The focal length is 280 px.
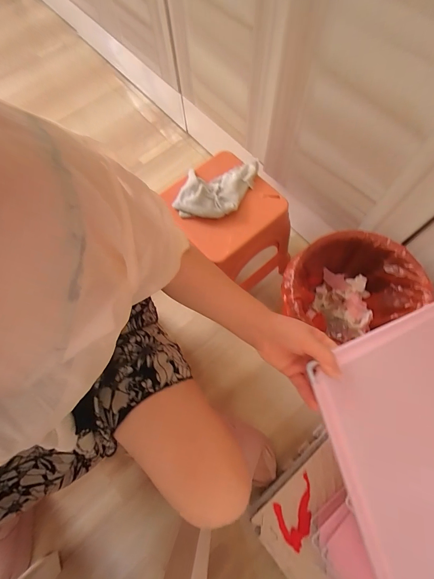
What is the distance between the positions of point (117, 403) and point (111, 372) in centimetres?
4.0

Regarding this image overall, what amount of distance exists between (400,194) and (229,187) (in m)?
0.33

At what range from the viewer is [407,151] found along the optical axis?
0.48m

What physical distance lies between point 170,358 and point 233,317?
10.3cm

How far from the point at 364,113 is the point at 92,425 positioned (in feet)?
2.12

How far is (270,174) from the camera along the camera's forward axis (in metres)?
0.83

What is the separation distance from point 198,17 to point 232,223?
20.19 inches

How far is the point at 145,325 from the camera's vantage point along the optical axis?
414mm

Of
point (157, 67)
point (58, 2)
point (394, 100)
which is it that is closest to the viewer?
point (394, 100)

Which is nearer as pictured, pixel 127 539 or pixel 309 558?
pixel 309 558

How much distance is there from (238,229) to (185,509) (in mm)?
469

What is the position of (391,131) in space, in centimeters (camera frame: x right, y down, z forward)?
(29.2, -26.5, 47.4)

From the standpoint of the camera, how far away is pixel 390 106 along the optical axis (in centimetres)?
45.1

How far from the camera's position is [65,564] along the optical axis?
2.115ft

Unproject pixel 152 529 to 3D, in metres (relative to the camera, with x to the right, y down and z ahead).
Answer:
(-0.153, 0.571, 0.674)

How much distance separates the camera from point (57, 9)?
1.46 metres

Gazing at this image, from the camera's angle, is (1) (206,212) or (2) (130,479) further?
(2) (130,479)

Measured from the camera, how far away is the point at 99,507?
0.68 meters

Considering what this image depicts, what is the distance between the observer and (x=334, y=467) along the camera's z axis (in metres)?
0.60

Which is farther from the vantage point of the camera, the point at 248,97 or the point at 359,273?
the point at 248,97

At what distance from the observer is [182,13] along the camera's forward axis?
0.71m

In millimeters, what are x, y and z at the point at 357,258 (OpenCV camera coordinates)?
(298, -67, 601)

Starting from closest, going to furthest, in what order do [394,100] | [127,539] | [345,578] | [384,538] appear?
[384,538] → [394,100] → [345,578] → [127,539]
